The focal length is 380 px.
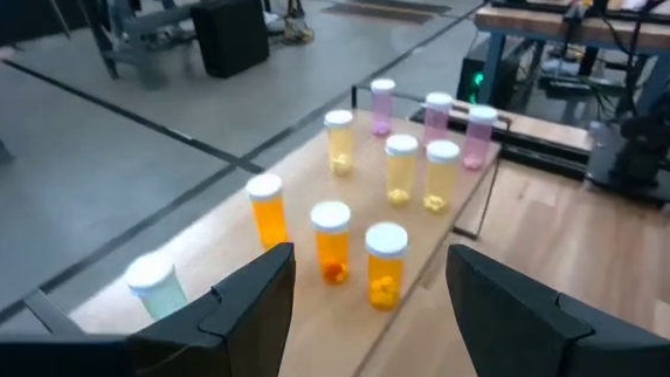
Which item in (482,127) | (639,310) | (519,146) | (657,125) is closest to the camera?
(482,127)

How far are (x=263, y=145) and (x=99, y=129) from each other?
3.887 feet

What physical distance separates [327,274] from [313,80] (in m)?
2.92

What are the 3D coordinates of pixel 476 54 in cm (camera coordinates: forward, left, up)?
(194.2, -73.1, 69.0)

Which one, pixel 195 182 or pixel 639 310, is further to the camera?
pixel 195 182

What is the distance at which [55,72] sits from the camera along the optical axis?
3453 millimetres

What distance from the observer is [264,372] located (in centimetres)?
7.6

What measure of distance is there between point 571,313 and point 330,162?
331 mm

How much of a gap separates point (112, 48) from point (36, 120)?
0.90 meters

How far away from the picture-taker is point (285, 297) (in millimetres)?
92

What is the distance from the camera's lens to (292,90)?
114.35 inches

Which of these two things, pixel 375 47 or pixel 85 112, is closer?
pixel 85 112

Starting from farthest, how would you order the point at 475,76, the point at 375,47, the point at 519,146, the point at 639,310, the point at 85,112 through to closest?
the point at 375,47 > the point at 85,112 > the point at 475,76 > the point at 519,146 > the point at 639,310

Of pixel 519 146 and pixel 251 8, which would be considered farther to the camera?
pixel 251 8

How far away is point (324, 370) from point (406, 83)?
286.1cm

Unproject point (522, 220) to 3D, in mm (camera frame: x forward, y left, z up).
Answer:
(527, -265, -46)

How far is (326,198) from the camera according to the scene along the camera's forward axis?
36.0 cm

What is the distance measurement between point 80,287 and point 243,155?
1.05 metres

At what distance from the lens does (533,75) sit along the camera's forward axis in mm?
2364

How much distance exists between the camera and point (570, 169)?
1.959 feet

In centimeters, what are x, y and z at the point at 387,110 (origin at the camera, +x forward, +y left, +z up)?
(43.8, -6.1, 9.0)

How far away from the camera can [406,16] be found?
4268mm

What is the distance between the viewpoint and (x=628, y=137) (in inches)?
20.78
